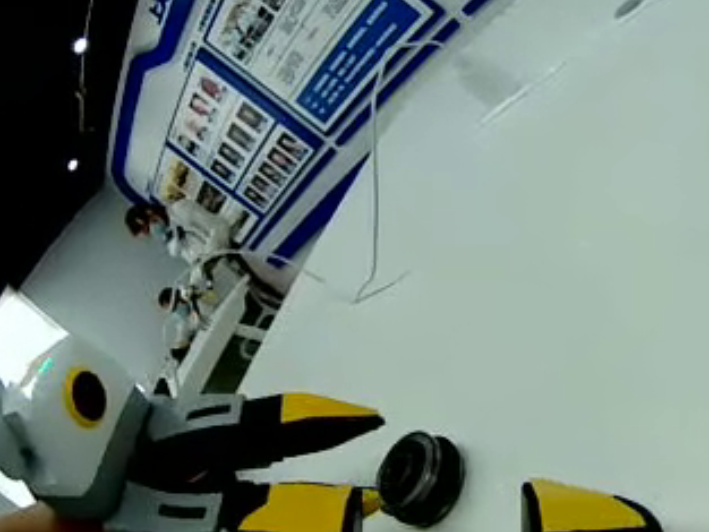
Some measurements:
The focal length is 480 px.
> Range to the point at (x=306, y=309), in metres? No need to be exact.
About 0.66 metres.
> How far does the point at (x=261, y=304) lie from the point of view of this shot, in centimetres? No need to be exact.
The depth is 231 centimetres.
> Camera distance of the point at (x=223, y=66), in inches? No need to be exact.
The camera is 111 inches from the point at (x=223, y=66).
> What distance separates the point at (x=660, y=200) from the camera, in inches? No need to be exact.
The point at (x=660, y=200) sits about 7 inches away.
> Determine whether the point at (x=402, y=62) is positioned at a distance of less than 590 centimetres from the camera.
Yep
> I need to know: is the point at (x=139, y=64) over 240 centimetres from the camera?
Yep
